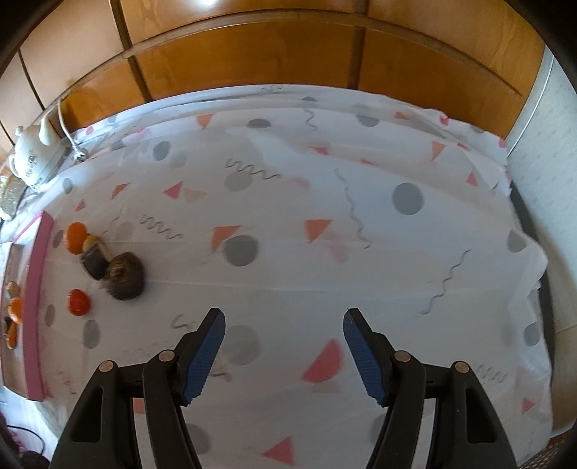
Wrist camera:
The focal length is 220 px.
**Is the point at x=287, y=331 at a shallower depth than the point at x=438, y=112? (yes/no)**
yes

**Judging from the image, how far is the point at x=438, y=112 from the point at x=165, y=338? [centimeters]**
46.8

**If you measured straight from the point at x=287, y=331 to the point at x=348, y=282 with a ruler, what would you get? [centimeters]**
6.2

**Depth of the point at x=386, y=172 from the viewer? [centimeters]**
18.3

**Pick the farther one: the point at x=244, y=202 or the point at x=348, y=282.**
point at x=244, y=202

